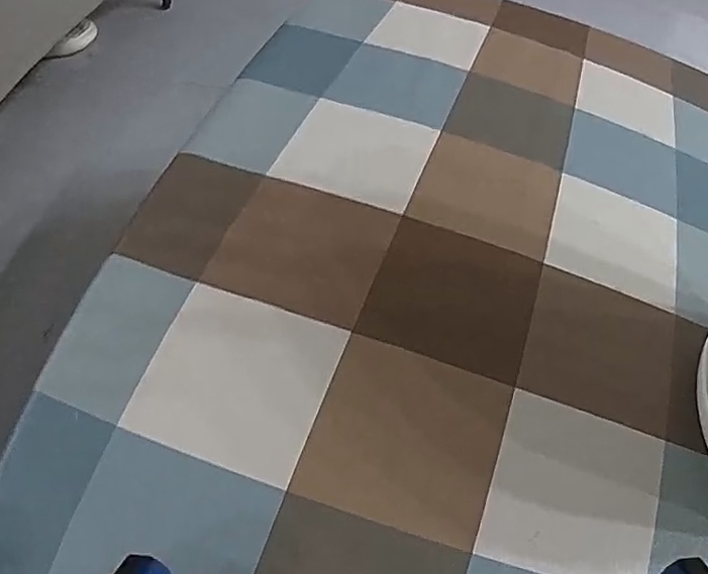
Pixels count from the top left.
Which is at less depth: the surface at (156, 113) or the surface at (262, 330)? Use a full sentence. Of the surface at (156, 113) and the surface at (262, 330), the shallower in depth is the surface at (262, 330).
Which is at less depth: the surface at (132, 478) or the surface at (132, 350)? Use a full sentence. Of the surface at (132, 478) and the surface at (132, 350), the shallower in depth is the surface at (132, 478).
Which is at less depth: the surface at (577, 473) or the surface at (571, 210)? Use a full sentence. Of the surface at (577, 473) and the surface at (571, 210), the shallower in depth is the surface at (577, 473).
What's the depth to the surface at (260, 434)? Use a full sentence. The camera is separated from the surface at (260, 434) by 200mm.
The surface at (132, 350) and the surface at (156, 113): distance? Use a full sentence. Measured point to point, the surface at (132, 350) and the surface at (156, 113) are 703mm apart.
